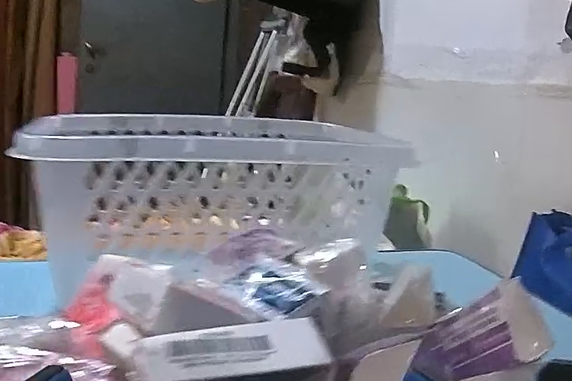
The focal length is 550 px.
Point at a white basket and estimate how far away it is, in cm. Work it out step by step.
Position in the image: (156, 187)
Edges: (42, 212), (409, 146)
Size in pixels = sqrt((409 - 42)^2 + (212 - 146)^2) = 373 px
Physical size: about 25.2 cm
Distance = focal length * physical size / size in pixels = 550 * 25.2 / 373 = 37.2 cm
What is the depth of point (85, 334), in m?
0.247
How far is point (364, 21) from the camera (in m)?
1.408
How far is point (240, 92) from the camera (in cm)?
203.0
